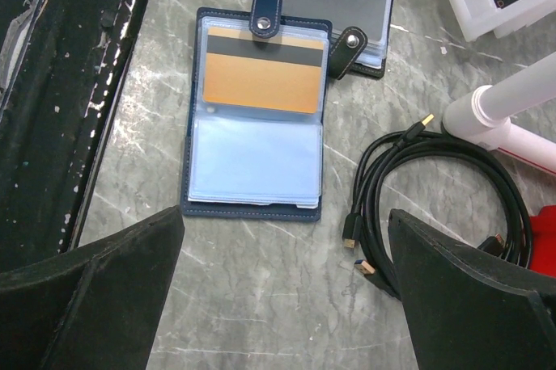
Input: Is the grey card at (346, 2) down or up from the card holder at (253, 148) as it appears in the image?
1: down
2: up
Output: 2: up
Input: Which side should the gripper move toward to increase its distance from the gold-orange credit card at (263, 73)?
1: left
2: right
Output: 2: right
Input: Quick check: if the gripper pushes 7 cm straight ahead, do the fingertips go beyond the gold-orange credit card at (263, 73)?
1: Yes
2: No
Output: 2: No
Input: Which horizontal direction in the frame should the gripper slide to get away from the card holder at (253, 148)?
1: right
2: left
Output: 1: right
